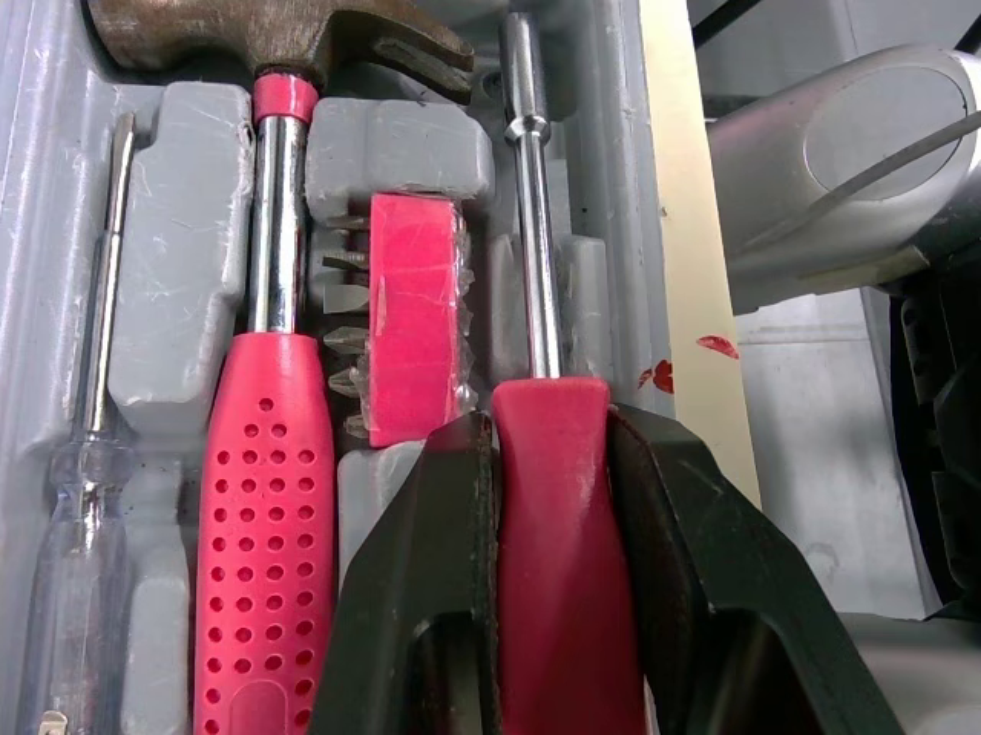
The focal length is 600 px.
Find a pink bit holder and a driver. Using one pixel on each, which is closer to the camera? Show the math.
Pink bit holder: pixel (417, 328), depth: about 10.7 cm
Driver: pixel (552, 536), depth: about 8.1 cm
Compare the depths: 8.1 < 10.7
Closer to the camera: driver
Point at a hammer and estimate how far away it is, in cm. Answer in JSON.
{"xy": [269, 461], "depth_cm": 9.8}
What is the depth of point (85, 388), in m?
0.10
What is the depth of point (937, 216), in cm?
22.6
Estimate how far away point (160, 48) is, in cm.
11.5
